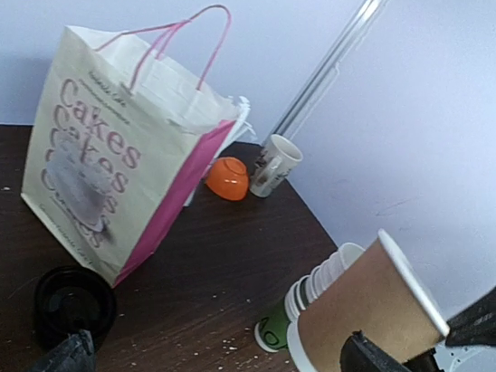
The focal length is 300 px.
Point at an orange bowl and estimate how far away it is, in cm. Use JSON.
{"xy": [227, 181], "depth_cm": 66.8}
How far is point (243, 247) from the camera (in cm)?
59.6
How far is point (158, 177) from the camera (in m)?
0.274
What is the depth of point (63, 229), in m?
0.393
